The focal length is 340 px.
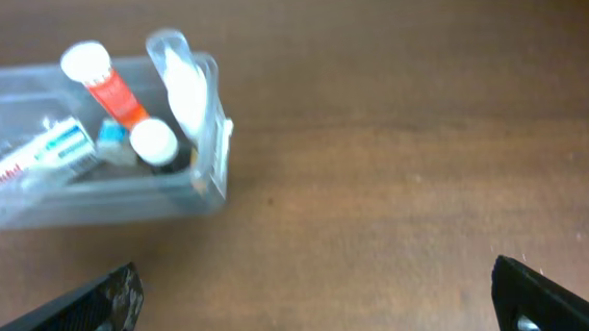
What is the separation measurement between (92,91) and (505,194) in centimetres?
39.1

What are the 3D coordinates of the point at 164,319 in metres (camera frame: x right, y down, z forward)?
(-0.116, 0.137, 0.306)

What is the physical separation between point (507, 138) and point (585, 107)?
106 millimetres

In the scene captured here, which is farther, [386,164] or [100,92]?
[386,164]

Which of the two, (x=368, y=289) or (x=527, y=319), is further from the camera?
(x=368, y=289)

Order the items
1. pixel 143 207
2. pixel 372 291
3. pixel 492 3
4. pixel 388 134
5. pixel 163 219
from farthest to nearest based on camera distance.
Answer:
pixel 492 3 → pixel 388 134 → pixel 163 219 → pixel 143 207 → pixel 372 291

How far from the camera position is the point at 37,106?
14.22 inches

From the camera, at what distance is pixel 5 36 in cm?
50.8

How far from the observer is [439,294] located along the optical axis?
296 millimetres

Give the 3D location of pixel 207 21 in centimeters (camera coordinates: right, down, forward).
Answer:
(-12.7, -21.0, 48.9)

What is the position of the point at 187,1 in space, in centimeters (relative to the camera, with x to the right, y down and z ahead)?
(-16.4, -25.2, 51.4)

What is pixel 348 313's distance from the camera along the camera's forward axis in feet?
0.97

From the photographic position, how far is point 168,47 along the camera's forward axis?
25.7 cm

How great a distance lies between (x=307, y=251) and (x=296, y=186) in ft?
0.22

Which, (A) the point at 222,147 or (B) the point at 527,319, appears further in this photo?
(A) the point at 222,147

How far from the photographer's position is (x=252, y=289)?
1.022 feet

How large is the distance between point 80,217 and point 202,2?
0.35 metres

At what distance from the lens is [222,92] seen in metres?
0.42

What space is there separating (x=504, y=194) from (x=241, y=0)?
0.44 metres

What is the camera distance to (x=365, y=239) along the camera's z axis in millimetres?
324

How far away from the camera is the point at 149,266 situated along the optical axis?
329mm

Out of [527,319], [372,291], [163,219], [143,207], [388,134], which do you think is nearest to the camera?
[527,319]

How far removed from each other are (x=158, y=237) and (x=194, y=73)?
0.553ft
